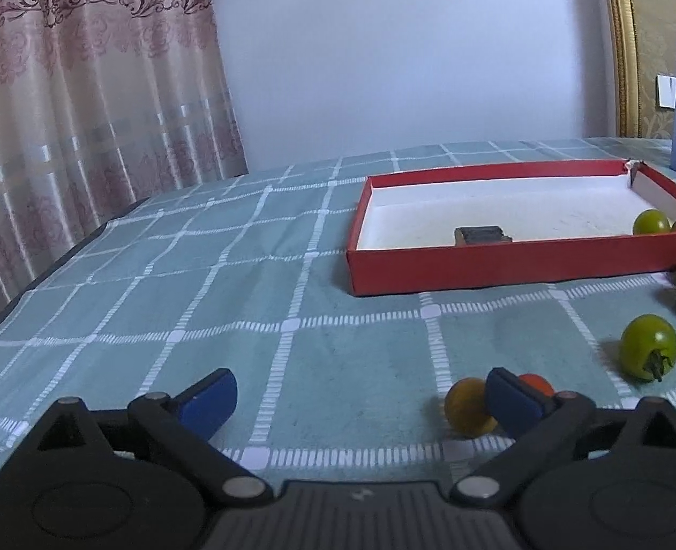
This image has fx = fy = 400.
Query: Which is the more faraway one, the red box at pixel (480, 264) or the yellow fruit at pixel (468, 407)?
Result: The red box
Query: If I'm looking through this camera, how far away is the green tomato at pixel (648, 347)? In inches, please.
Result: 5.6 inches
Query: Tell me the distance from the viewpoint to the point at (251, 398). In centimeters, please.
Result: 20.0 centimeters
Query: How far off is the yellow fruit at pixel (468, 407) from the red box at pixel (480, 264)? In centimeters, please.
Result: 12.0 centimeters
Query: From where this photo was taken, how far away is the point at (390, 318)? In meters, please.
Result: 0.242 meters
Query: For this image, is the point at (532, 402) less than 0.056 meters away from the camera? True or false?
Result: False
